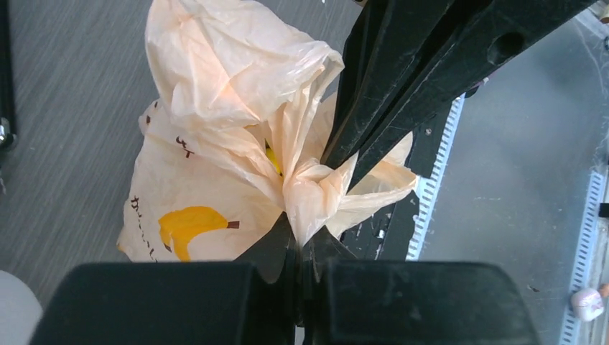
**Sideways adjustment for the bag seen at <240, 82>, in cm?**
1.6 centimetres left

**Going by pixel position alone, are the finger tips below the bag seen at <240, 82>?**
yes

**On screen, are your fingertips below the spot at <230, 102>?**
yes

